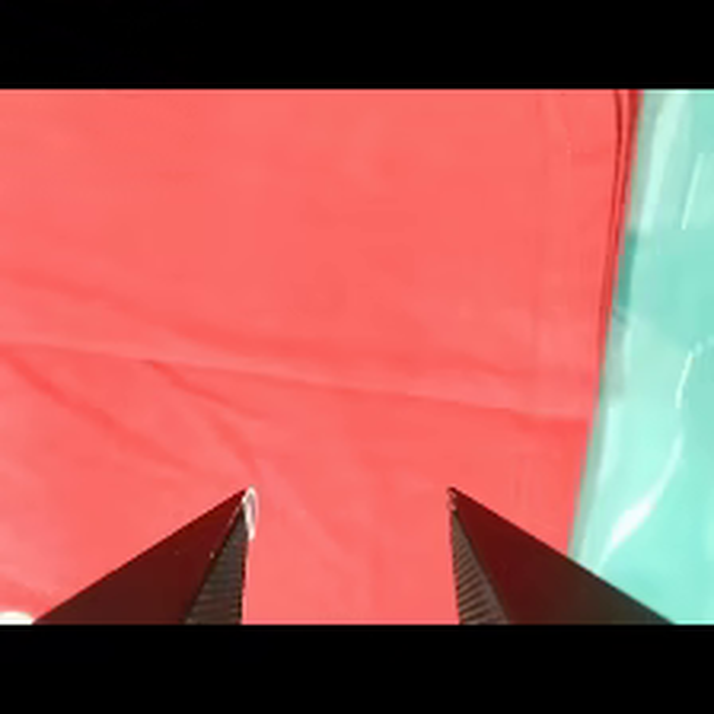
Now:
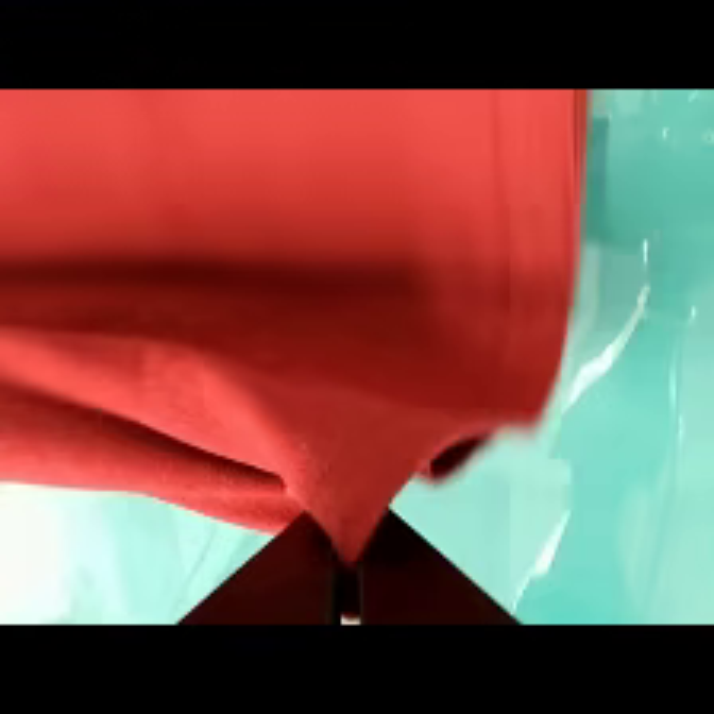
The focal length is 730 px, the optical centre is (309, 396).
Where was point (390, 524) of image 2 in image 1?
on the gripper
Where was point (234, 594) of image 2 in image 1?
on the gripper
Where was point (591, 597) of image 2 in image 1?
out of view
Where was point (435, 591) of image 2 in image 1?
on the gripper
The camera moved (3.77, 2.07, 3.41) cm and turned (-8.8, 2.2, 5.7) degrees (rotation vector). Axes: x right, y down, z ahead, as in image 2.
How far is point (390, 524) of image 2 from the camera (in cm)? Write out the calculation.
Same point in image 1: it moves with the camera, so can't triangulate
Estimated depth ≈ 14.2 cm
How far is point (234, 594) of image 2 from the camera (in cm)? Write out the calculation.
Same point in image 1: it moves with the camera, so can't triangulate
Estimated depth ≈ 11.3 cm
